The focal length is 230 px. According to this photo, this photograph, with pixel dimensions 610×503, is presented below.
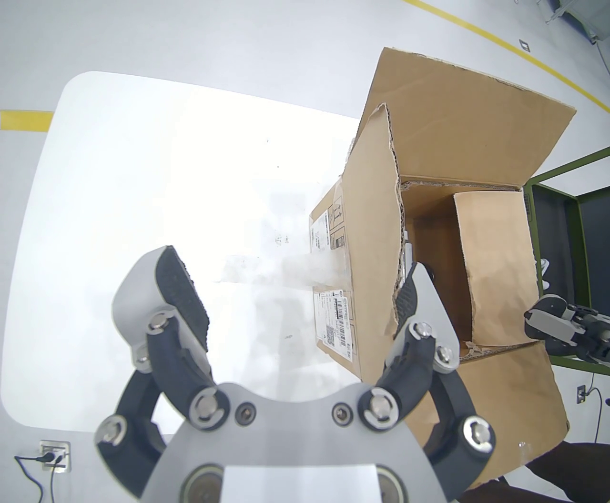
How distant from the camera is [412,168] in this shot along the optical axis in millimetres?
286

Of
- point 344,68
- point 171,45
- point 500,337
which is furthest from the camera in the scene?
point 344,68

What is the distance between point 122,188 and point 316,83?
1220 mm

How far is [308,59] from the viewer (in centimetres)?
119.5

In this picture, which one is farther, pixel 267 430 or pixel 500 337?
pixel 500 337

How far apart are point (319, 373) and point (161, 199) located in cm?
39.5

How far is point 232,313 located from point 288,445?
336 millimetres

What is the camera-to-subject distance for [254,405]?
60 millimetres

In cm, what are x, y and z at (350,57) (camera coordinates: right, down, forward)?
(30.9, -114.2, 126.8)

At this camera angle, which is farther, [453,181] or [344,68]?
[344,68]

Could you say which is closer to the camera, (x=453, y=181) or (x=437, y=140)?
(x=437, y=140)

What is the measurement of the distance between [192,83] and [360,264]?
1269 millimetres

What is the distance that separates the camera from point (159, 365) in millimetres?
67

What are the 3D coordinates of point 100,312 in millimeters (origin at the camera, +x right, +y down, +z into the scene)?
(-294, 88, 325)

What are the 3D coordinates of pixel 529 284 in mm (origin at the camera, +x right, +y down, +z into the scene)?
(343, 46, 314)

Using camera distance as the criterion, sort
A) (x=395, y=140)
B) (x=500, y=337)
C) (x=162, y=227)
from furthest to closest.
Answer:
(x=162, y=227) → (x=500, y=337) → (x=395, y=140)

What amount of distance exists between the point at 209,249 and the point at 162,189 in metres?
0.128

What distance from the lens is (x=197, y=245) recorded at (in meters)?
0.371

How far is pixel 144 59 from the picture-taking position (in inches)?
38.66

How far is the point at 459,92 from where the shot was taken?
0.212 m

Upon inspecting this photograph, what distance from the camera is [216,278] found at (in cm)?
37.1

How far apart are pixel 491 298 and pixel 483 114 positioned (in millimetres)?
239

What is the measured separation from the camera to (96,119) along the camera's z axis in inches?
14.20
